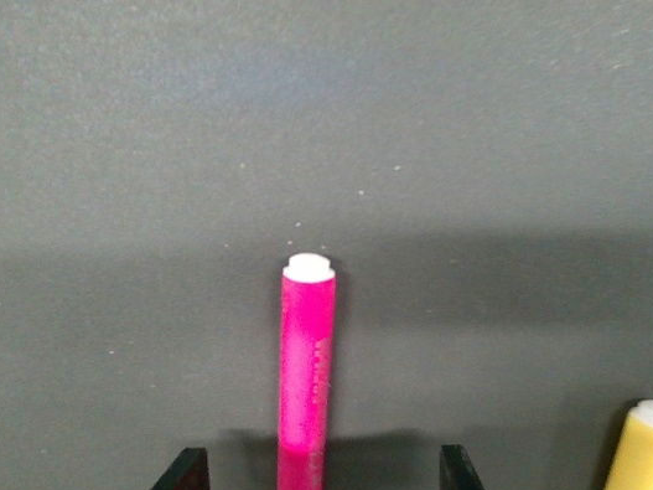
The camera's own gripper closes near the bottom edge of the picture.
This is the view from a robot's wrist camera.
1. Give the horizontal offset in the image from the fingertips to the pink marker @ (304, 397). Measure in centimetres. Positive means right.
-0.6
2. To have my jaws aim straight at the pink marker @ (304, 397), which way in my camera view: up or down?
up
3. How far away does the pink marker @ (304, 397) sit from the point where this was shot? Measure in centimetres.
15.5
